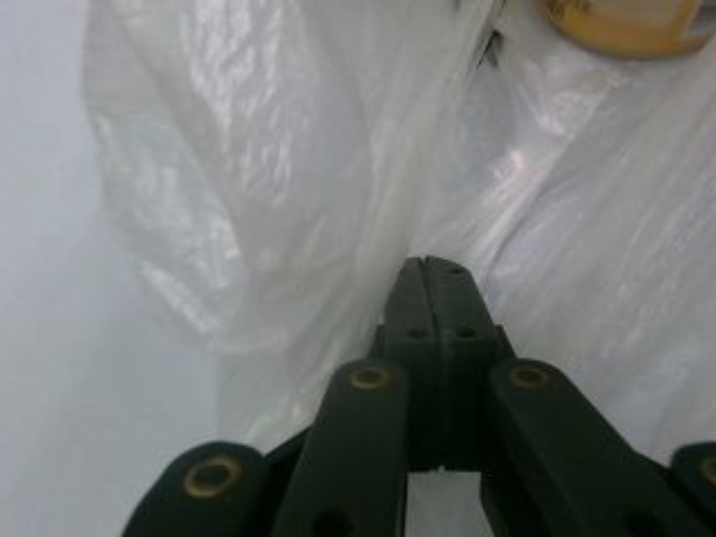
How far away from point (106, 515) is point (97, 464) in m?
0.012

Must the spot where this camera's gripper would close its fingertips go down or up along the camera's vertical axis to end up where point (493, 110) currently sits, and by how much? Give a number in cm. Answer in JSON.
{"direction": "up", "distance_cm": 4.9}

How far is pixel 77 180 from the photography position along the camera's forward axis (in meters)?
0.139

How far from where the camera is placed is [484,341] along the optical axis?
0.254ft

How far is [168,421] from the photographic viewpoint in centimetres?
12.1

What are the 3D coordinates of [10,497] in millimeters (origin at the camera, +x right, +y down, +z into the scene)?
(-85, 56, 121)

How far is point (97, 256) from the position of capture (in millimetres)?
133

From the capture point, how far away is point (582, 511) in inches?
1.90

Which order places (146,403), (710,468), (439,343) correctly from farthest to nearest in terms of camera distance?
(146,403), (439,343), (710,468)

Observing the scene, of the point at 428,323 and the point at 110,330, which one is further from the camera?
the point at 110,330

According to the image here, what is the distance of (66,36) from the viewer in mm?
155

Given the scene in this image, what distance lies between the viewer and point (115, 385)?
0.124 meters

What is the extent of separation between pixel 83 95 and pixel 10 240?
4.6cm

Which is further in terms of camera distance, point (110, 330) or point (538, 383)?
point (110, 330)

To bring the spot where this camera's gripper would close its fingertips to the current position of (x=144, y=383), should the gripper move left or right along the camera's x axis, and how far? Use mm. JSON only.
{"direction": "left", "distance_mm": 68}

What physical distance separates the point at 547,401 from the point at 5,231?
150 millimetres

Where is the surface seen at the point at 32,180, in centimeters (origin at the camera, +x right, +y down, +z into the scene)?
(-9.4, -2.6, 14.4)

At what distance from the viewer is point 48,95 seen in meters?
0.150

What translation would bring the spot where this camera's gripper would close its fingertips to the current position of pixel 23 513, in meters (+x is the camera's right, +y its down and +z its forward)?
(-0.095, 0.052, 0.007)

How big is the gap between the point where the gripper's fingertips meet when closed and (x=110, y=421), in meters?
0.082

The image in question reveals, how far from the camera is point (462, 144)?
125 mm

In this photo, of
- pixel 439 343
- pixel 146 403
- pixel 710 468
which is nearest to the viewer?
pixel 710 468

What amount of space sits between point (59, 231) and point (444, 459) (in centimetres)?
12.1

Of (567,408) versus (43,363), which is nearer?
(567,408)

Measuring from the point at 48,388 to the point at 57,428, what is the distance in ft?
0.035

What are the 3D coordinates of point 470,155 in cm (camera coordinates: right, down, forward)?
(2.9, -2.9, 12.4)
